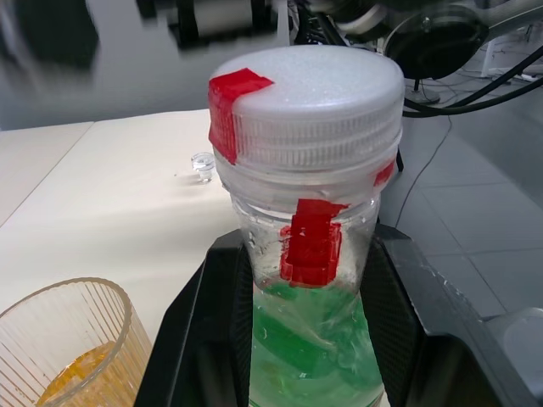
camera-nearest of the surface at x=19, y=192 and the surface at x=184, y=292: the surface at x=184, y=292
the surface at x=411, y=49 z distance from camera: 23.8 cm
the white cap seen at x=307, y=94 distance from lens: 5.6 cm
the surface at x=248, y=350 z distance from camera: 7.3 cm
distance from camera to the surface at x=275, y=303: 8.3 cm
